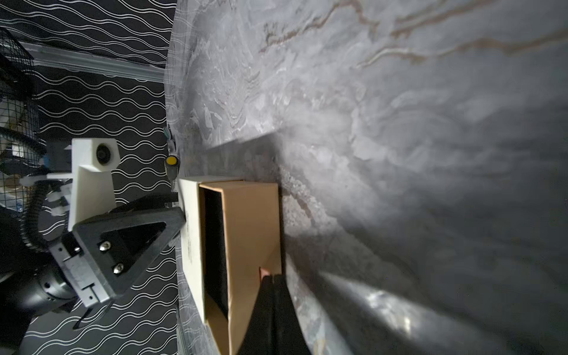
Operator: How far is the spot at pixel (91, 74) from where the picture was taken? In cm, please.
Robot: 57.0 centimeters
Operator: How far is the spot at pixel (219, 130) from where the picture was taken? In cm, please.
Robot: 19.3 centimeters
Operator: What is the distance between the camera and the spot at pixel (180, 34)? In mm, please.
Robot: 325 millimeters
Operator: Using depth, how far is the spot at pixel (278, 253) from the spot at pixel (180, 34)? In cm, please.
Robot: 36.8 centimeters
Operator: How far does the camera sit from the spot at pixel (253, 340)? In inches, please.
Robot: 2.4 inches
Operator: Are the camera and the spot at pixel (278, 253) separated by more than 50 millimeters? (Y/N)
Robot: Y
